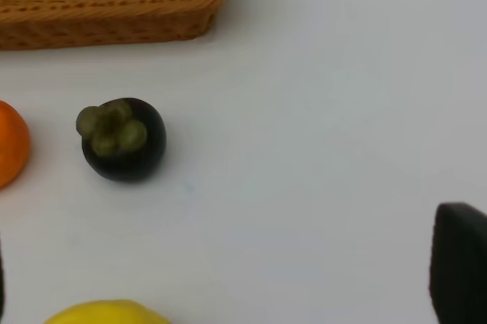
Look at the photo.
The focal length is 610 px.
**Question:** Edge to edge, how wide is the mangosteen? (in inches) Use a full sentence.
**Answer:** The physical width of the mangosteen comes out to 2.3 in.

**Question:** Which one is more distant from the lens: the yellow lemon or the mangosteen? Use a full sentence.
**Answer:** Of the yellow lemon and the mangosteen, the one with the larger depth is the mangosteen.

